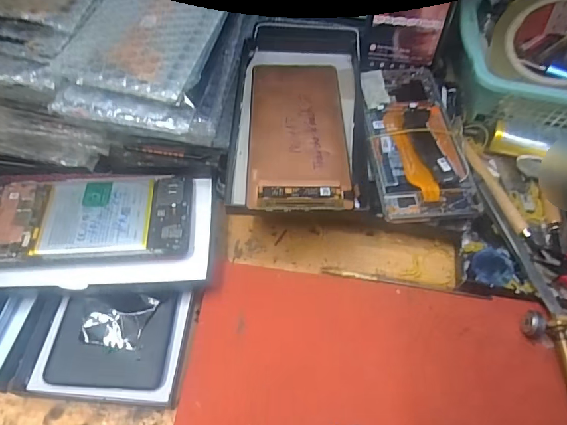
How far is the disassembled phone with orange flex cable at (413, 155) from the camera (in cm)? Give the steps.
Endpoints: (393, 70), (433, 220)
Actual size: about 13.0 cm
Size in pixels = sqrt((433 - 393)^2 + (220 - 70)^2) = 155 px
Focal length: about 420 px
Depth = focal length * actual size / size in pixels = 420 * 13.0 / 155 = 35.2 cm
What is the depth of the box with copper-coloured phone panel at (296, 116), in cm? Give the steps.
Endpoints: (289, 21), (289, 211)
Actual size: about 15.8 cm
Size in pixels = 211 - 21 = 190 px
Depth = focal length * actual size / size in pixels = 420 * 15.8 / 190 = 34.9 cm
